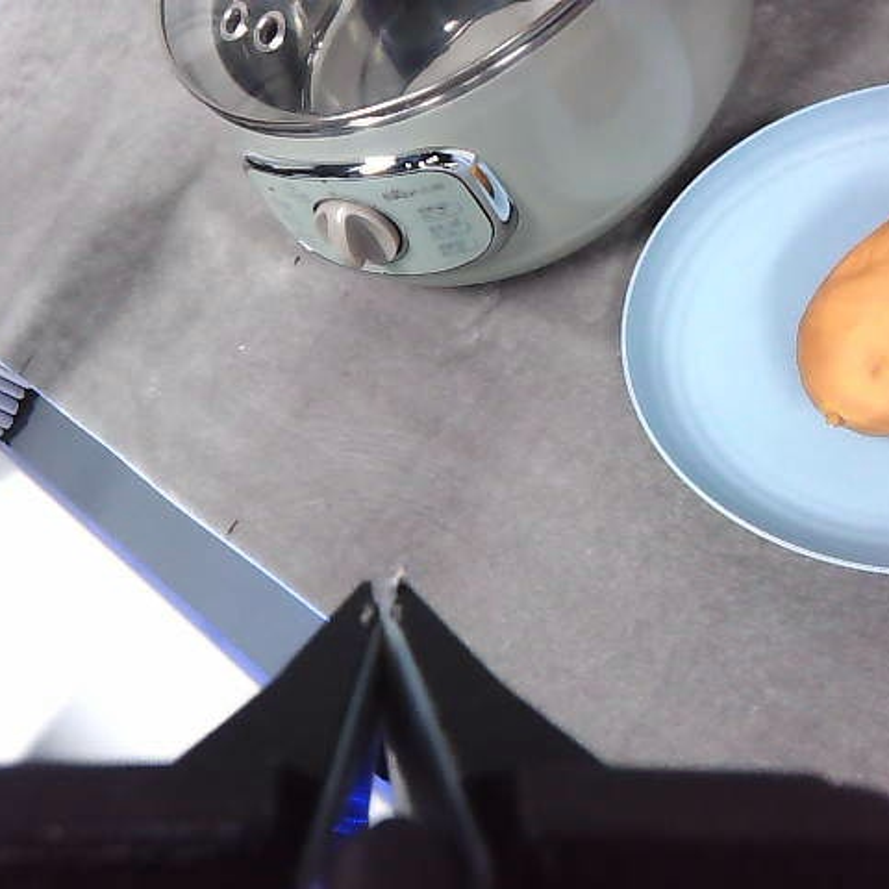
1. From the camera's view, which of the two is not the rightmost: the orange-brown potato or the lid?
the lid
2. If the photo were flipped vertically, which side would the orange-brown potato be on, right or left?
right
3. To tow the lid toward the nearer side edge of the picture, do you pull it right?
no
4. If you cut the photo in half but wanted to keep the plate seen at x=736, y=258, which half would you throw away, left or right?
left
